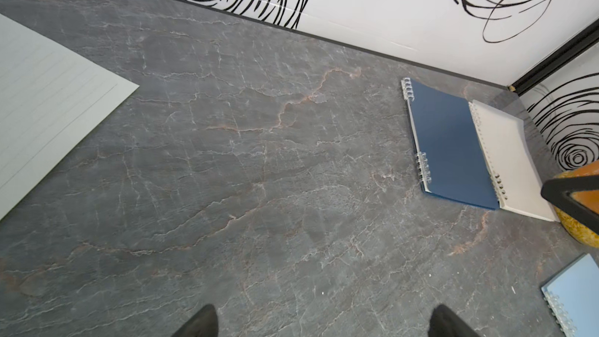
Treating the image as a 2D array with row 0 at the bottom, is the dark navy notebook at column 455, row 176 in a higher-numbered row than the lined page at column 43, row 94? no
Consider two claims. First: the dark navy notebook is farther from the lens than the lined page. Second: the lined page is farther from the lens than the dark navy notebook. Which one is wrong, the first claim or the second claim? the second claim
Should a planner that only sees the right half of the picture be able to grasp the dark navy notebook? yes
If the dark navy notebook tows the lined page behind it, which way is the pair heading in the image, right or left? right
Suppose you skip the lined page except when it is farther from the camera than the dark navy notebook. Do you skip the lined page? yes
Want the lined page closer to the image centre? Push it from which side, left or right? left
